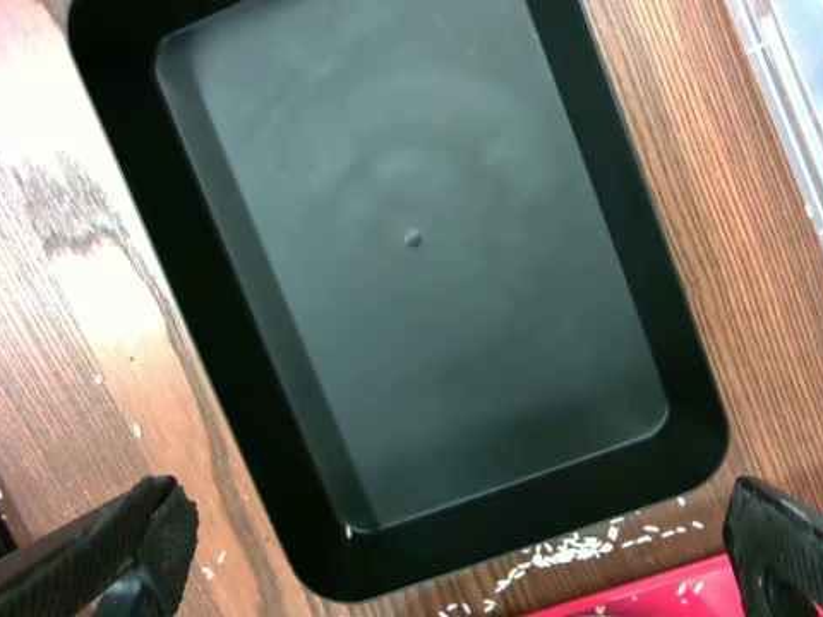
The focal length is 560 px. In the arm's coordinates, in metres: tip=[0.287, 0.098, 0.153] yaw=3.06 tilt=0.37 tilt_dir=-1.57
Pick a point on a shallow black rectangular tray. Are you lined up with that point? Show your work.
Shallow black rectangular tray: pixel (374, 148)
Spot straight below the gripper: (470, 352)
Offset right in the image ≈ -0.044 m
Offset up in the image ≈ 0.093 m
Image right, in the arm's axes = (cos(yaw), sin(yaw)) = (cos(3.06), sin(3.06)) = (-0.997, 0.082)
Image up, in the arm's axes = (-sin(yaw), cos(yaw)) = (-0.082, -0.997)
Move = offset right · image right + offset up · image up = -0.044 · (-0.997, 0.082) + 0.093 · (-0.082, -0.997) = (0.036, -0.096) m
Target = tip + move = (0.287, 0.098) + (0.036, -0.096) = (0.323, 0.002) m
Distance to move = √(0.036² + (-0.096)²) = 0.103 m
Lined up (within 0.02 m)? 0.103 ≥ 0.02, so no
